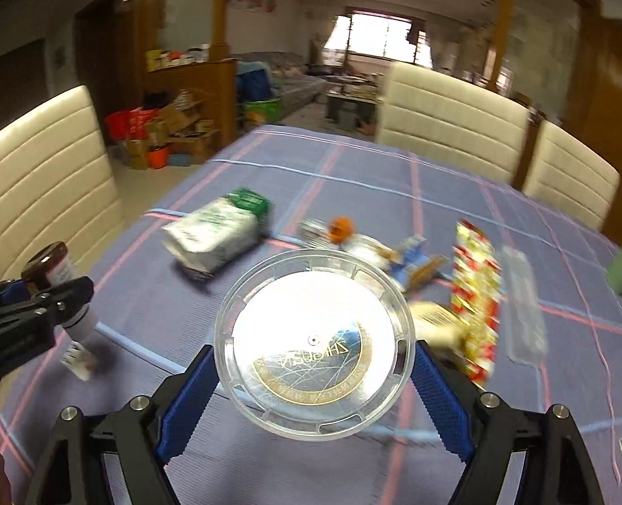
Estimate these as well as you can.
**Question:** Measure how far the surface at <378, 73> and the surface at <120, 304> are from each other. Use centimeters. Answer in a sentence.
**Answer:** A string stretched from the surface at <378, 73> to the surface at <120, 304> would measure 635.0 centimeters.

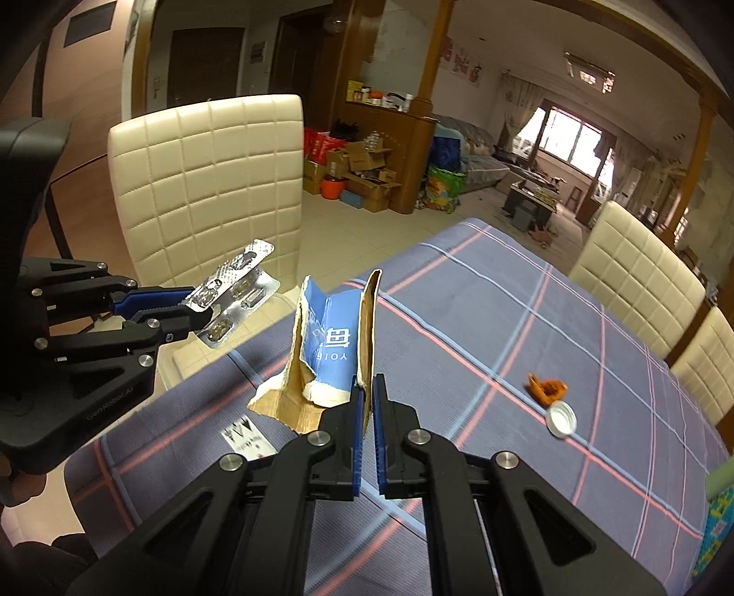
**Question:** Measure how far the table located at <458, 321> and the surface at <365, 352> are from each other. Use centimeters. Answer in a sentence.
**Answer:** A string stretched from the table located at <458, 321> to the surface at <365, 352> would measure 22.6 centimeters.

